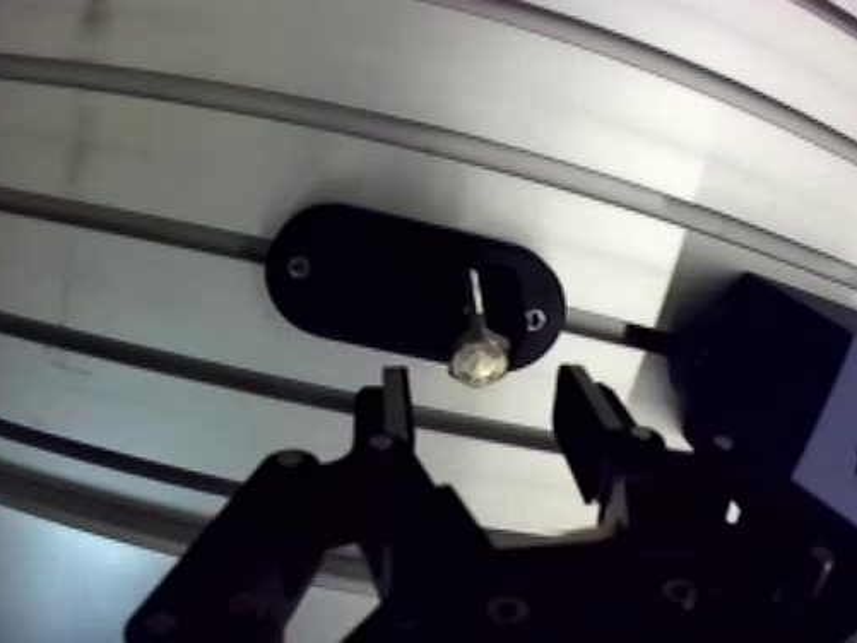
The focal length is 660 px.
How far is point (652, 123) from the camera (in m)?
0.21
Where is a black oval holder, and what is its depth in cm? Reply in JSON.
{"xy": [366, 269], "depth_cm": 21.5}
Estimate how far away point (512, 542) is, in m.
0.27
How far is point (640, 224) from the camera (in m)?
0.22
